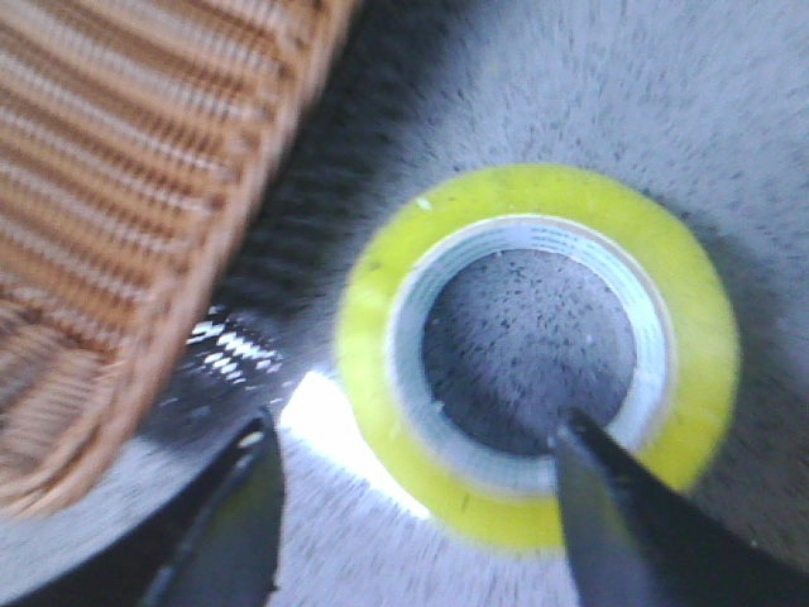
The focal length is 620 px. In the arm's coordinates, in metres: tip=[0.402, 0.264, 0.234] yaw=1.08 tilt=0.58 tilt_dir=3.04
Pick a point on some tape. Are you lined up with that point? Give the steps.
Tape: at (577, 214)
Where the gripper would land: (484, 426)
Gap right in the picture ≈ 0.035 m
Gap up in the picture ≈ 0.061 m
Picture right, in the arm's axes = (cos(yaw), sin(yaw)) = (cos(1.08), sin(1.08)) = (0.471, 0.882)
Picture up, in the arm's axes = (-sin(yaw), cos(yaw)) = (-0.882, 0.471)
Move = gap right × picture right + gap up × picture up = 0.035 × (0.471, 0.882) + 0.061 × (-0.882, 0.471) = (-0.037, 0.060) m
Target = tip + move = (0.402, 0.264) + (-0.037, 0.060) = (0.365, 0.324) m
Distance to move = √((-0.037)² + 0.060²) = 0.070 m
Lined up (within 0.02 m)? 0.070 ≥ 0.02, so no
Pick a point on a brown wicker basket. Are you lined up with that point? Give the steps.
Brown wicker basket: at (149, 113)
Where the gripper would land: (484, 426)
Gap right in the picture ≈ -0.122 m
Gap up in the picture ≈ 0.124 m
Picture right, in the arm's axes = (cos(yaw), sin(yaw)) = (cos(1.08), sin(1.08)) = (0.471, 0.882)
Picture up, in the arm's axes = (-sin(yaw), cos(yaw)) = (-0.882, 0.471)
Move = gap right × picture right + gap up × picture up = -0.122 × (0.471, 0.882) + 0.124 × (-0.882, 0.471) = (-0.167, -0.049) m
Target = tip + move = (0.402, 0.264) + (-0.167, -0.049) = (0.235, 0.215) m
Distance to move = √((-0.167)² + (-0.049)²) = 0.174 m
Lined up (within 0.02 m)? 0.174 ≥ 0.02, so no
